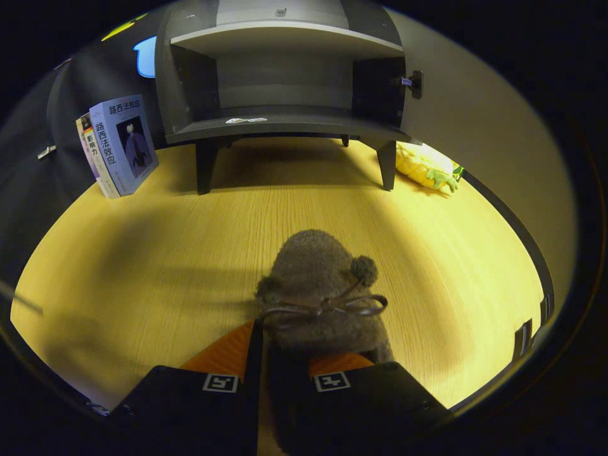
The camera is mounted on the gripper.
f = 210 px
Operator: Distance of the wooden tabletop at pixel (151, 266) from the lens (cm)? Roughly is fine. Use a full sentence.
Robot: The range from the camera to the wooden tabletop at pixel (151, 266) is 19 cm.
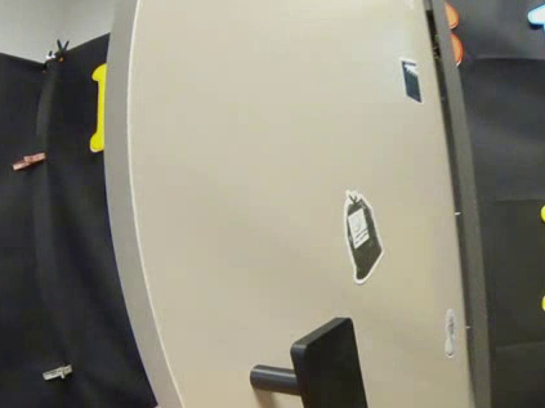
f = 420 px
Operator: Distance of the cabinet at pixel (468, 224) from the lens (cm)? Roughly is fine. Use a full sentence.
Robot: The range from the camera to the cabinet at pixel (468, 224) is 39 cm.
